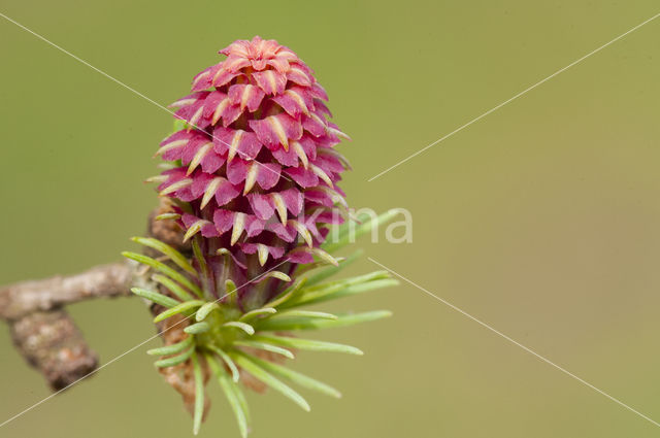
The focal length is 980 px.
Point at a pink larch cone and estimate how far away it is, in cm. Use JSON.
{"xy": [256, 160], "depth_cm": 5.7}
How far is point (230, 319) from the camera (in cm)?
6.4
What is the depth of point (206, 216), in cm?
5.9
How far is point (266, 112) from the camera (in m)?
0.06
